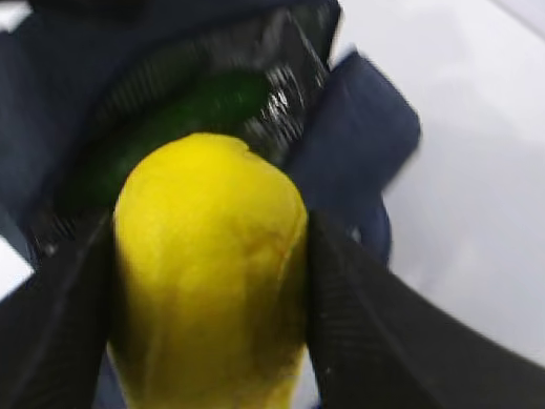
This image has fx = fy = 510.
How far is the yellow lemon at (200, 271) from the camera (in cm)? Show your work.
Real size ≈ 3.8 cm
Opposite edges: (117, 269), (304, 274)
Size in the image = √((304 − 117)² + (274 − 269)²) = 187 px
Depth = focal length × real size / size in the image = 510 × 3.8 / 187 = 10.4 cm
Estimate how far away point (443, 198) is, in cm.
39.3
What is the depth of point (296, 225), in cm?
10.7
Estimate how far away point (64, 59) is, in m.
0.240
